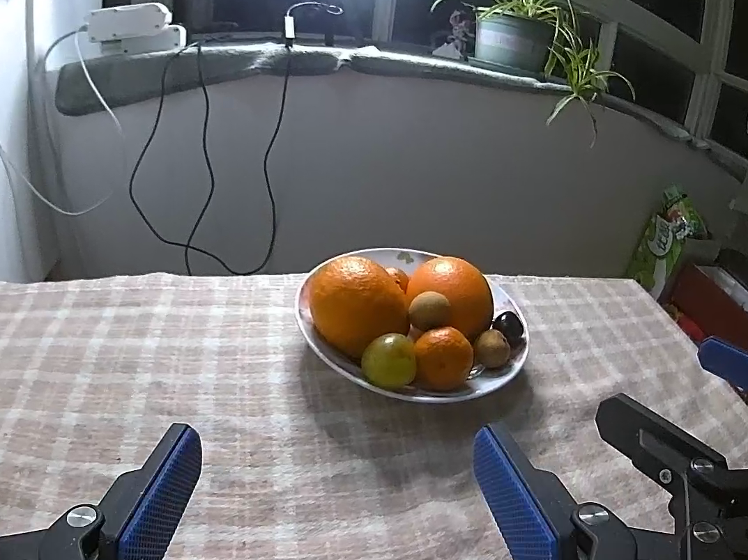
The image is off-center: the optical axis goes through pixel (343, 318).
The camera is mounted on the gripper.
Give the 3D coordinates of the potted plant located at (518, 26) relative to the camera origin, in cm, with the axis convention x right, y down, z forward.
[29.9, -48.1, 54.9]
